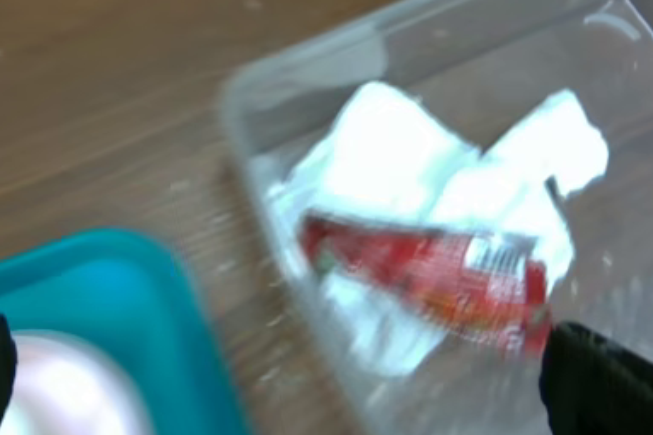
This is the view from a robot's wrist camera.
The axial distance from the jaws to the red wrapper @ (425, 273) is 0.152 m.
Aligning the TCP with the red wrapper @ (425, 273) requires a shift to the right.
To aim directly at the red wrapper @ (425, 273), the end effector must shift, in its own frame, down.
